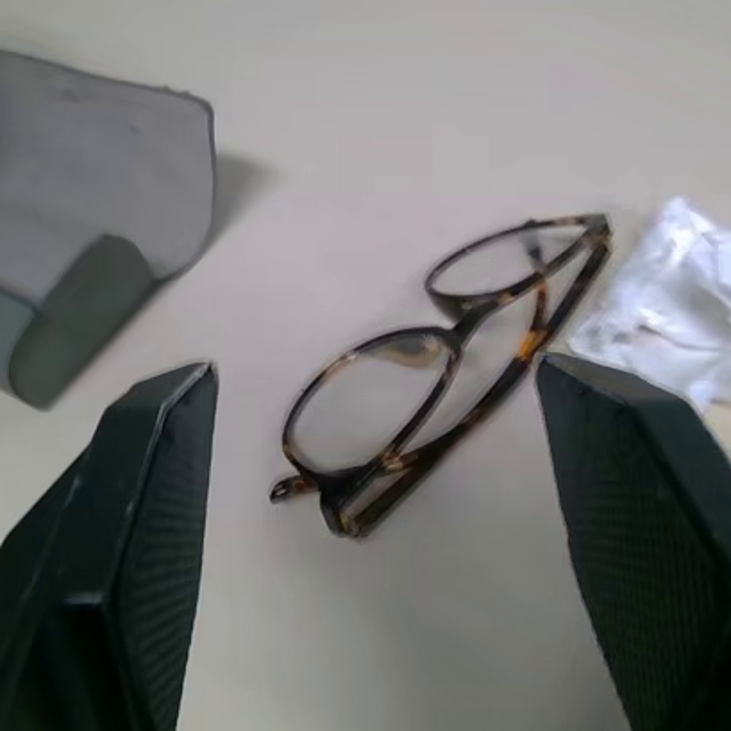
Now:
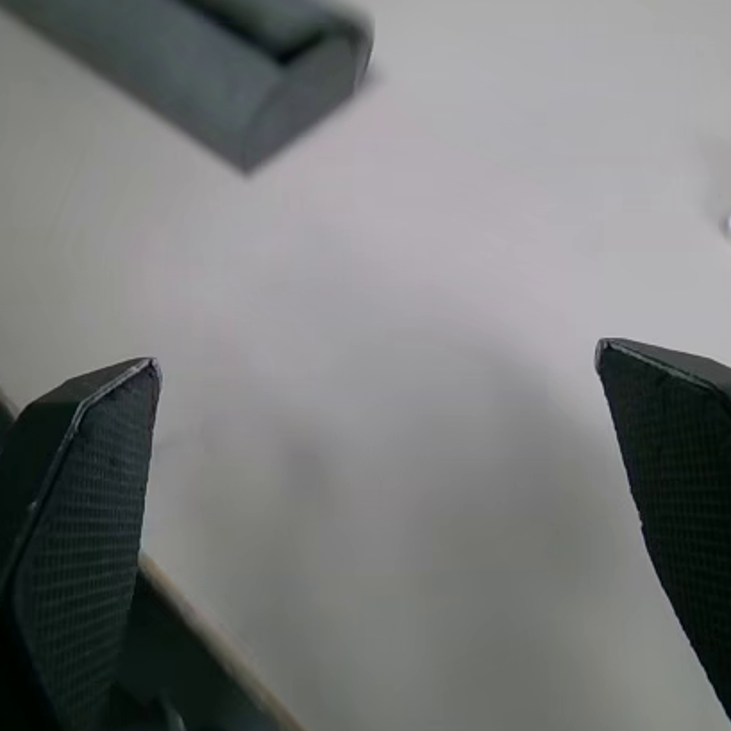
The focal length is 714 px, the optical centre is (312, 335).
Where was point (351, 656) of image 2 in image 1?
out of view
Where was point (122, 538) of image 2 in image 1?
on the gripper
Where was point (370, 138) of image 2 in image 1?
[172, 337]
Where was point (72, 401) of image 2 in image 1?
on the gripper
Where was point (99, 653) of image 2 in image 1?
on the gripper
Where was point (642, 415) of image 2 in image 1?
on the gripper
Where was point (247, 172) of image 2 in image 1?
[41, 404]
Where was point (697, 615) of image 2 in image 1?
on the gripper
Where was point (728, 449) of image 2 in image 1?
on the gripper
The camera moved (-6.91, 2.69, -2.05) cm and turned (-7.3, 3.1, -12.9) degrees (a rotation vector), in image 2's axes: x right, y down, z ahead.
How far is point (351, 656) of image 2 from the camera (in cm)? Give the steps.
In image 1: out of view, so can't triangulate
Estimated depth ≈ 14.4 cm
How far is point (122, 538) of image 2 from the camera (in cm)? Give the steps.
In image 1: it moves with the camera, so can't triangulate
Estimated depth ≈ 8.2 cm
